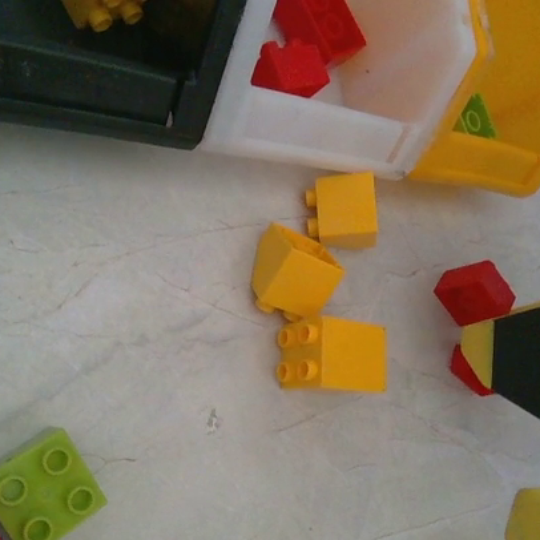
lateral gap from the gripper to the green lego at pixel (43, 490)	left by 3 inches
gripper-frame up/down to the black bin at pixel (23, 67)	up by 3 inches
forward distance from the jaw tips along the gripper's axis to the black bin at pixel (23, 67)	5 inches
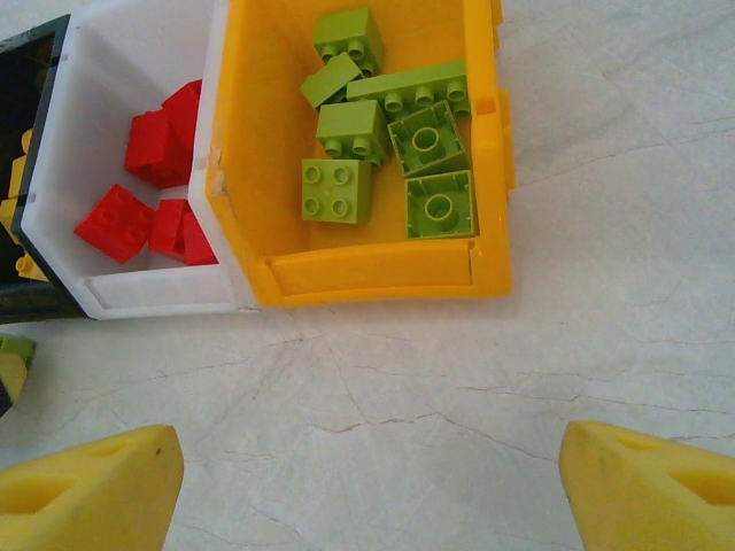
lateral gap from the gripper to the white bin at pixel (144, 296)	left by 5 inches
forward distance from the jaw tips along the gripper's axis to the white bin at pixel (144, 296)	6 inches
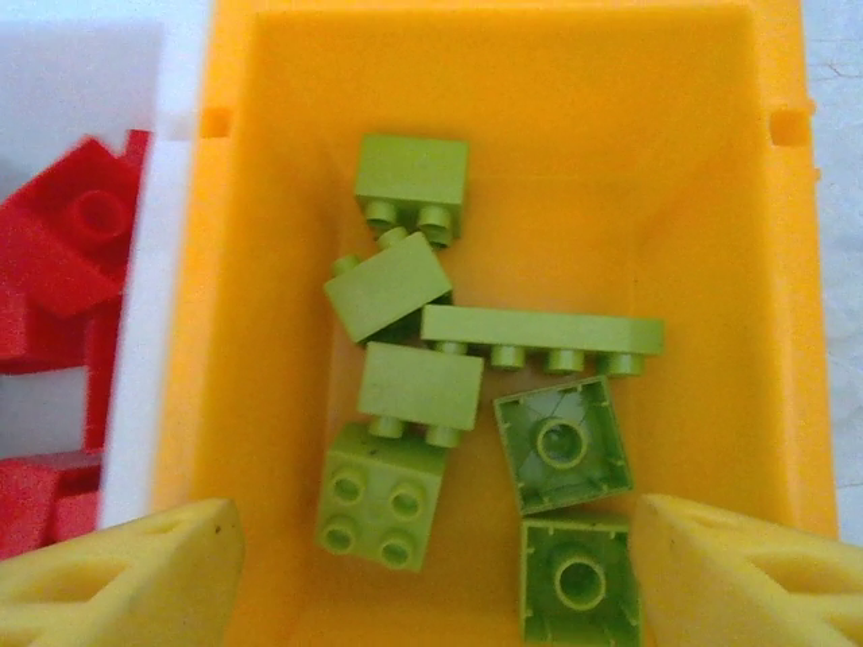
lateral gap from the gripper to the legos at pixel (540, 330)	right by 1 inch
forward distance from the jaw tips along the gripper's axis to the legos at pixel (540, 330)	2 inches
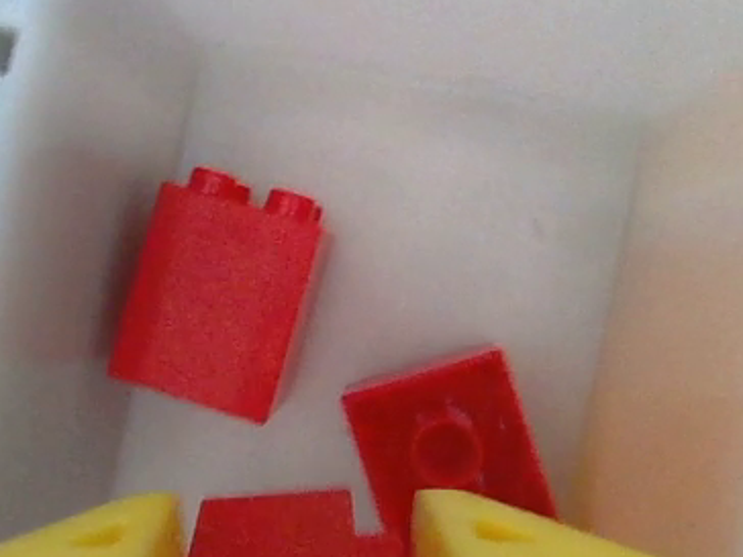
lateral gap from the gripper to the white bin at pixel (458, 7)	right by 1 inch
